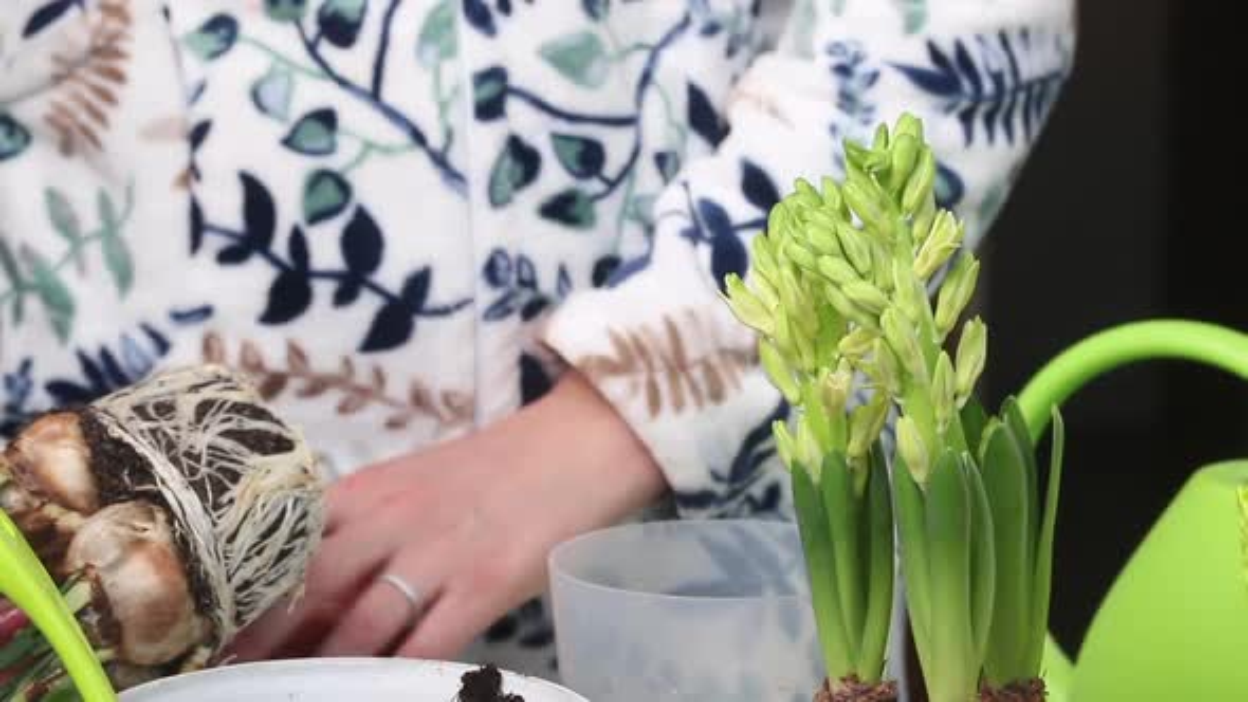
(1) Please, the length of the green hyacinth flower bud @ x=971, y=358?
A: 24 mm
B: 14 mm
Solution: A
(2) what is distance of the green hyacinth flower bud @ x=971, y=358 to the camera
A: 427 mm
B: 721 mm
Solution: B
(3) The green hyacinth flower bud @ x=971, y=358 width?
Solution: 8 mm.
